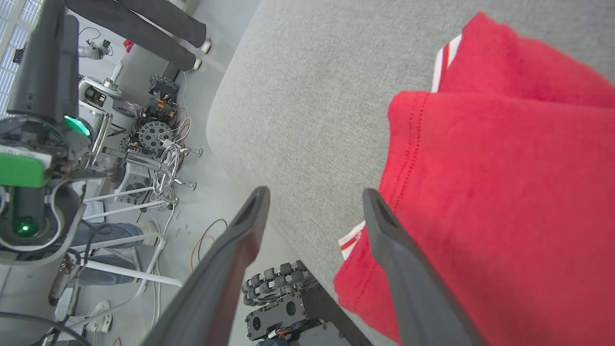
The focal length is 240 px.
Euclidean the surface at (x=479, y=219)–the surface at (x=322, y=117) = 151 millimetres
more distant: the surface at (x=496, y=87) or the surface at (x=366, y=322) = the surface at (x=366, y=322)
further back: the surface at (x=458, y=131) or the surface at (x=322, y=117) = the surface at (x=322, y=117)
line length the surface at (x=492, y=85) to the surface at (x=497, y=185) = 56 millimetres
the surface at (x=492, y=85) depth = 129 millimetres
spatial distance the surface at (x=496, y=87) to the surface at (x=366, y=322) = 165 millimetres
